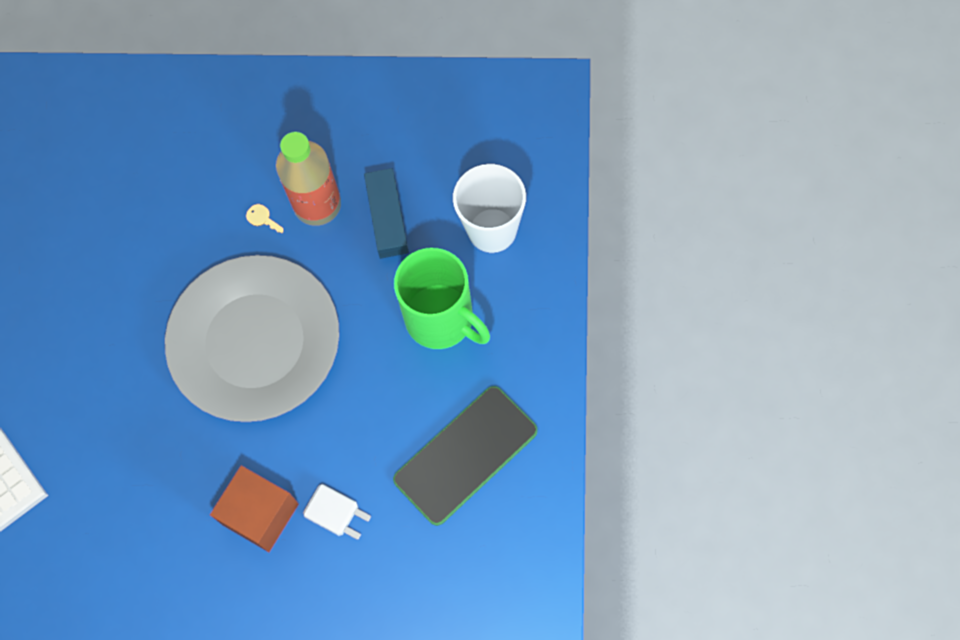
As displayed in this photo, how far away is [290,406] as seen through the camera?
1.464m

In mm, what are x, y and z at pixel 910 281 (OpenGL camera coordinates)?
(733, 66, -2264)

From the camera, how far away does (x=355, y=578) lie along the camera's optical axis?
1416 millimetres

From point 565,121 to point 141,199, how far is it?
0.512 m

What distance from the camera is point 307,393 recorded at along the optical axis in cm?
146.8

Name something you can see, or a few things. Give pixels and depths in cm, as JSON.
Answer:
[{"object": "key", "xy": [261, 217], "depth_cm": 155.7}, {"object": "bottle", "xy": [308, 180], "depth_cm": 144.9}]

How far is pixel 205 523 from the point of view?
56.79 inches

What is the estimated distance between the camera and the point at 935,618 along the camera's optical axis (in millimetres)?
2079

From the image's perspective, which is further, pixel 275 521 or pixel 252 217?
pixel 252 217

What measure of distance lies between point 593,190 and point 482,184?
0.875 meters

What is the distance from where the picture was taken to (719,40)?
2434mm

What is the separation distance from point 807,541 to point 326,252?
1011mm

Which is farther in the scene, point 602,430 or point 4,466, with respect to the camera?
point 602,430

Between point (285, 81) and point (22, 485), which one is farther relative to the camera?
point (285, 81)

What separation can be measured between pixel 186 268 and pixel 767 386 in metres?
1.073

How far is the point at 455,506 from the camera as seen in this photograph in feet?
4.686

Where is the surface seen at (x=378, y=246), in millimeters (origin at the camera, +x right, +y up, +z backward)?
(-115, 84, -1512)

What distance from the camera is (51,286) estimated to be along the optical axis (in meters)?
1.543
